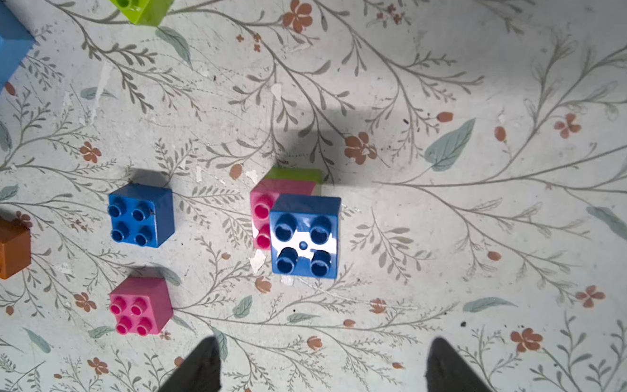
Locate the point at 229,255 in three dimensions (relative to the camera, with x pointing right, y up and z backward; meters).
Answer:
(-0.059, -0.038, -0.231)

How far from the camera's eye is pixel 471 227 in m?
0.191

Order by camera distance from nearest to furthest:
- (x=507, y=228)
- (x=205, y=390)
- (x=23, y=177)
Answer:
(x=205, y=390) → (x=507, y=228) → (x=23, y=177)

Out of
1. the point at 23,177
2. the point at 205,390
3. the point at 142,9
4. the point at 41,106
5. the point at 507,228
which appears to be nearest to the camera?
the point at 205,390

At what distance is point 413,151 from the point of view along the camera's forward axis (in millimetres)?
181

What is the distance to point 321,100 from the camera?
180 mm

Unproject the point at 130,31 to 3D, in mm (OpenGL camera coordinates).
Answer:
(-107, 90, -186)

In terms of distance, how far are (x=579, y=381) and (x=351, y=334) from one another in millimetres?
156

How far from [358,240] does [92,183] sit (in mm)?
187

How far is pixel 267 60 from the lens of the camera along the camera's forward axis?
0.178 m

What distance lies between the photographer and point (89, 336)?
0.285 metres

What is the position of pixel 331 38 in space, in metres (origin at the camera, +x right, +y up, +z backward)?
(0.010, 0.080, -0.167)

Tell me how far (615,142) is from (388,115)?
0.394 feet

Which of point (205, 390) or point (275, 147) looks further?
point (275, 147)

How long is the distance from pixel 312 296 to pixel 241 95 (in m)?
0.136

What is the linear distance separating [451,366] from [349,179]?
0.124 m

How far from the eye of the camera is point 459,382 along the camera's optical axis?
0.075 m

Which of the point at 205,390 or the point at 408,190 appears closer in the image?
the point at 205,390

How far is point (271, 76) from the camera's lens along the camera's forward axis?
180 millimetres

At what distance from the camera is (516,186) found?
0.178 meters

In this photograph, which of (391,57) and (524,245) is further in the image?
(524,245)

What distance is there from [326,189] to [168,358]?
0.197 m

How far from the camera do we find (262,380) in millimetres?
269
